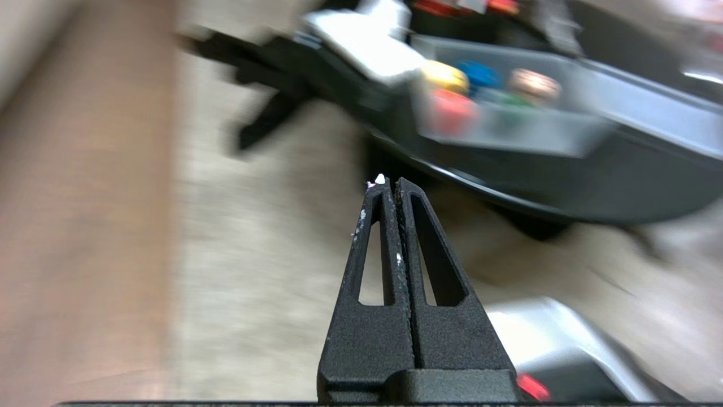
Depth to the surface at (68, 131), please. Roughly is fine. Answer: About 102 cm
Give an estimate of the distance between the surface at (493, 16) and the surface at (642, 105). Roughly is fine. Answer: About 34 cm
Report the depth value at the surface at (103, 369). Roughly is fine. Answer: About 67 cm
how far between the surface at (243, 233) and the surface at (227, 220)
Roughly is fine. Answer: About 6 cm
Depth order question: does the surface at (493, 16) come after the surface at (63, 104) going away from the camera? True or false? Answer: False
Please tell me the depth of the surface at (243, 233) as seen from the camera. Roughly is fine. Answer: About 89 cm
